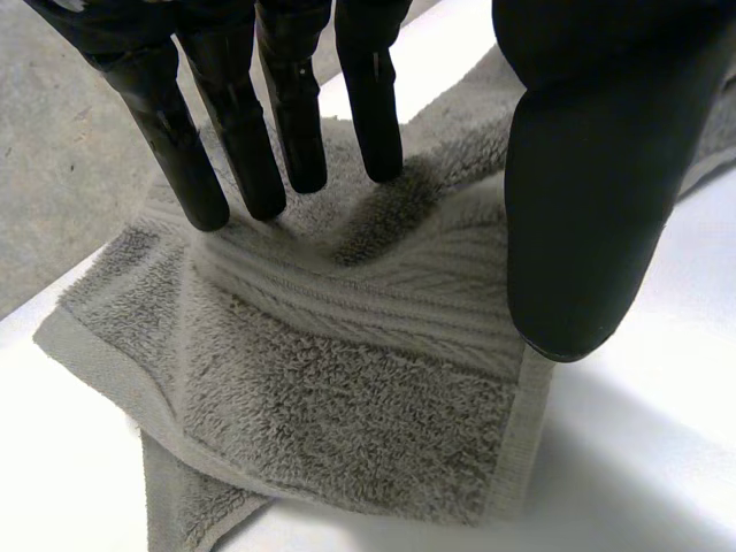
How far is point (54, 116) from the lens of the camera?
55.8 centimetres

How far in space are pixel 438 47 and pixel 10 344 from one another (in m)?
0.68

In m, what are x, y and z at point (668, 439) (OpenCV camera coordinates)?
(0.169, 0.090, 0.252)

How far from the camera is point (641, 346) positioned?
28.9 cm

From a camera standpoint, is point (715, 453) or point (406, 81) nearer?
point (715, 453)

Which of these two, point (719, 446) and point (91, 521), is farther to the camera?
point (91, 521)

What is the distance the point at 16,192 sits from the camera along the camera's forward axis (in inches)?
22.12

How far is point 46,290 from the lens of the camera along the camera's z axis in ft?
1.97

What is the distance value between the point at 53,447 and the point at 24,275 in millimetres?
299

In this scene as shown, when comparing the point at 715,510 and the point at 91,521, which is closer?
the point at 715,510

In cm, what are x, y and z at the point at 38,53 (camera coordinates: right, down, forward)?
(-39.3, -27.0, 53.3)

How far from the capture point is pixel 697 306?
0.29m

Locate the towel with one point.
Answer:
[346, 392]

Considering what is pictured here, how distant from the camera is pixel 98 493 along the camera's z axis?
36.0 cm

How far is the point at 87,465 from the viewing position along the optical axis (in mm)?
382

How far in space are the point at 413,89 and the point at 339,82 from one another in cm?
15.0

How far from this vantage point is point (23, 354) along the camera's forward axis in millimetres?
506

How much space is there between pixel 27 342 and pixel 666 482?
0.63 meters
